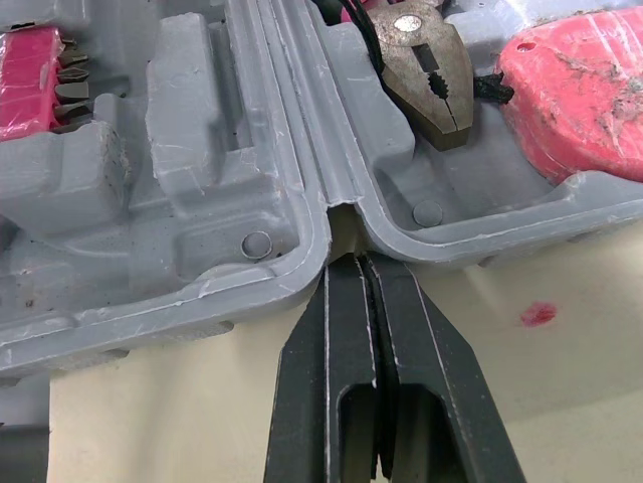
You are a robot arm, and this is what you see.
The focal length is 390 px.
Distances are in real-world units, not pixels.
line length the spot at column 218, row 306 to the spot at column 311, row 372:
0.030 m
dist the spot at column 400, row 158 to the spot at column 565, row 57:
0.054 m
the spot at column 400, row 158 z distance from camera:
0.106 m
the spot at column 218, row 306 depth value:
0.082 m
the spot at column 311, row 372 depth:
0.061 m
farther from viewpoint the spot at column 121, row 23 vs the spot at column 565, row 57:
the spot at column 121, row 23
